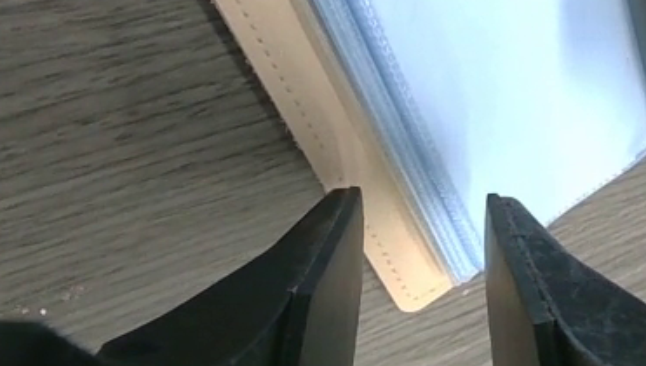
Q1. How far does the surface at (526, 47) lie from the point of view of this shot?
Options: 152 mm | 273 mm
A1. 152 mm

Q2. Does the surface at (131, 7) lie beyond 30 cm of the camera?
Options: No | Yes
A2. No

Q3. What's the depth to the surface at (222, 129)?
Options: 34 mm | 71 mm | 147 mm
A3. 147 mm

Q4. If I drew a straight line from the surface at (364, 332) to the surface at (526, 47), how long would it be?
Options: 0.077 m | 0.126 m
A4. 0.077 m

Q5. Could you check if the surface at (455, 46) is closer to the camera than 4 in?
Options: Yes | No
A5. No

